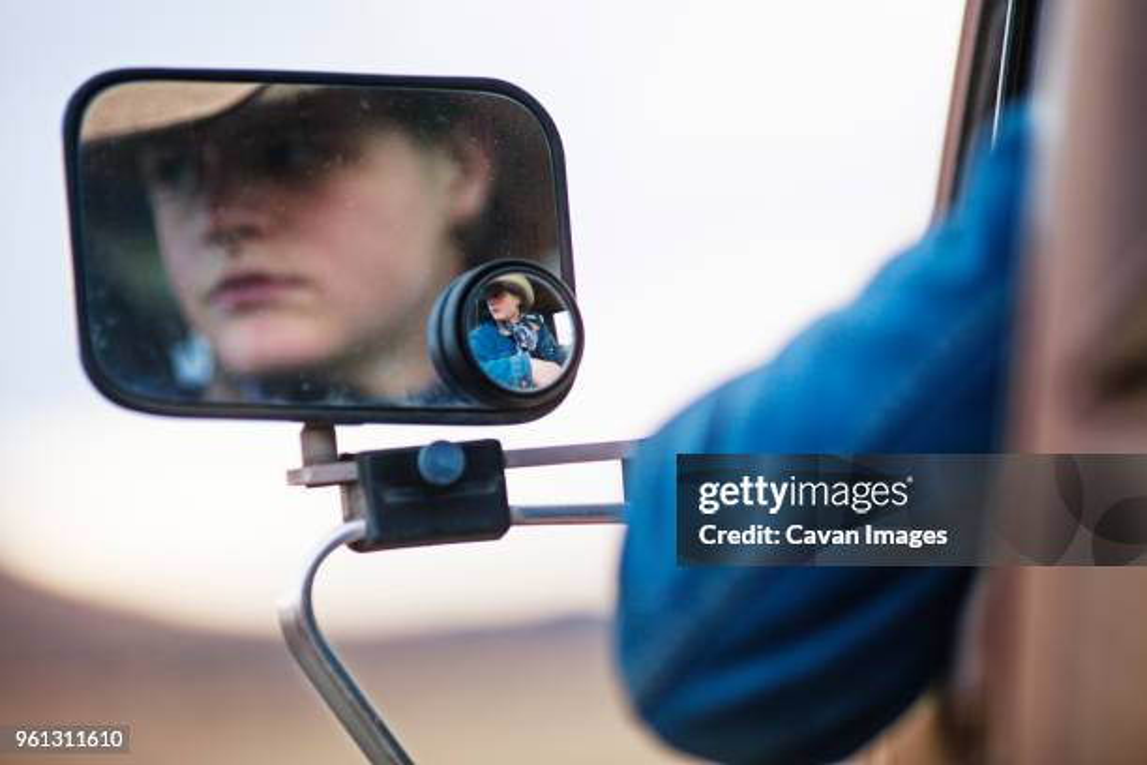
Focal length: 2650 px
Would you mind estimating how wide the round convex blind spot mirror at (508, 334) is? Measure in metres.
0.051 metres.

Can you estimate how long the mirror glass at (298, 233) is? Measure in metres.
0.179 metres.

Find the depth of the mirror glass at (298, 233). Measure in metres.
0.962 metres.

